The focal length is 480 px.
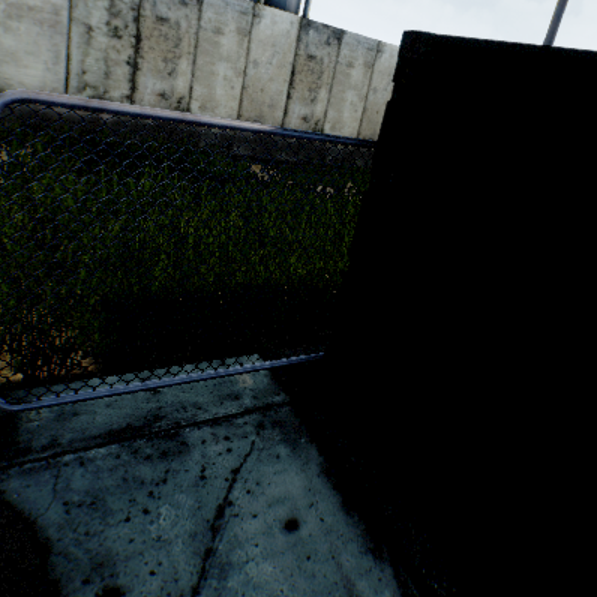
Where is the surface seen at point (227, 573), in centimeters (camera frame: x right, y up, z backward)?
(-36, -144, -288)

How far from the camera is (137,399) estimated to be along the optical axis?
3.91 metres

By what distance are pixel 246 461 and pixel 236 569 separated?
0.75 metres

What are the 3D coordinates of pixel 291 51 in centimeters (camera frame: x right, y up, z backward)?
(-16, 620, -1130)

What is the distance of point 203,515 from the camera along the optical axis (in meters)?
3.16

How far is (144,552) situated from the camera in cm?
292

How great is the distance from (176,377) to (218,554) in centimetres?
134

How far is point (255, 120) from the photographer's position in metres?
11.8

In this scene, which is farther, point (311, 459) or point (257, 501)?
point (311, 459)

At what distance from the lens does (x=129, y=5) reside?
9439 millimetres

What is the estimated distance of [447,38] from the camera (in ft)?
9.27

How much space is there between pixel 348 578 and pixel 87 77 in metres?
10.3

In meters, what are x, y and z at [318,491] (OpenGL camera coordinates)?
(0.16, -1.26, -3.44)

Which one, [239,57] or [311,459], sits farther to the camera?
[239,57]

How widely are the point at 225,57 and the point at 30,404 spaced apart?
9.64 m

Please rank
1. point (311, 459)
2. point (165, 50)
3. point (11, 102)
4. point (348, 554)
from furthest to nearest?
point (165, 50)
point (311, 459)
point (348, 554)
point (11, 102)

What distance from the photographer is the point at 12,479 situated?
10.4 feet

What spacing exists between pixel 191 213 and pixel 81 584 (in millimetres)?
5523

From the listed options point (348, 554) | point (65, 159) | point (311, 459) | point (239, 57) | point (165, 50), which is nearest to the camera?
point (348, 554)

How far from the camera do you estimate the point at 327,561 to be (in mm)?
3024

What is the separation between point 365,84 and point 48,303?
35.4ft

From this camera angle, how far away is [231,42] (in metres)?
10.6

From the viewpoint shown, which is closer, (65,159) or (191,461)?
(191,461)
